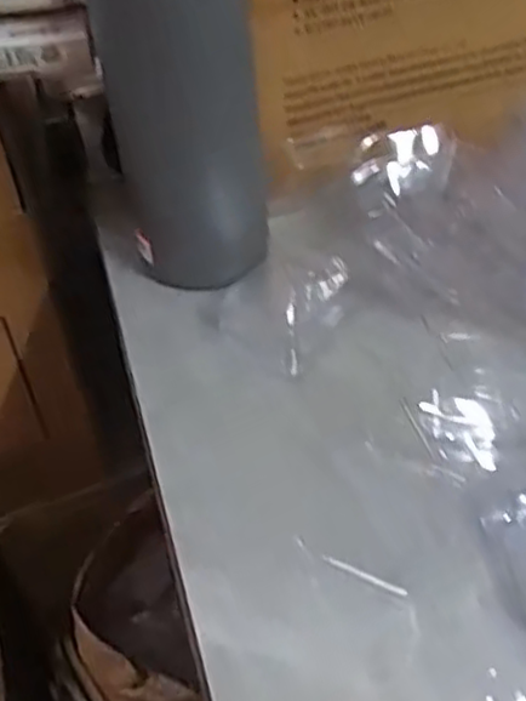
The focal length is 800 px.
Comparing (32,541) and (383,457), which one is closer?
(383,457)

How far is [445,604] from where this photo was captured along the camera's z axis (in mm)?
350

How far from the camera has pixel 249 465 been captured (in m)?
0.418

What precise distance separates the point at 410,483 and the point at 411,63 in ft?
0.998

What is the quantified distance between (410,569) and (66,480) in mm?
525

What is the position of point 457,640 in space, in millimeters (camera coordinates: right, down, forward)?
(80, 115, 338)

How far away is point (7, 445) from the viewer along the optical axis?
0.815 meters

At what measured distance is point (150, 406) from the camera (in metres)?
0.447

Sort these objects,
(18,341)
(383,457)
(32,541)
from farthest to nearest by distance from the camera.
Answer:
(32,541) > (18,341) > (383,457)

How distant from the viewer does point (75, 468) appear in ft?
2.713

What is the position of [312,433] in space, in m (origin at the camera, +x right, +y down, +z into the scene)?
(0.027, 0.041, 0.428)

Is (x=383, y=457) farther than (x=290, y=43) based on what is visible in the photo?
No

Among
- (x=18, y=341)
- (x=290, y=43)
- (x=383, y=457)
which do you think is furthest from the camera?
(x=18, y=341)

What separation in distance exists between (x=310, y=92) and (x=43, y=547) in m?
0.514

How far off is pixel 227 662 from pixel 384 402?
146mm

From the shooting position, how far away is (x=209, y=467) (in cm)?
41.9

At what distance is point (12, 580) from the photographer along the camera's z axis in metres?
0.819

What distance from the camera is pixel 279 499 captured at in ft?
1.329

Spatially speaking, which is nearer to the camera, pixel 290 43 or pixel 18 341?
pixel 290 43

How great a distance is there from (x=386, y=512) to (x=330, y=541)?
0.095 feet

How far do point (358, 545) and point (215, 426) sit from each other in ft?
0.338

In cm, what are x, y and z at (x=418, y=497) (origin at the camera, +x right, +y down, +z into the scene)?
(7.5, 6.8, 38.8)

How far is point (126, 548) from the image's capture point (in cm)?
73.7
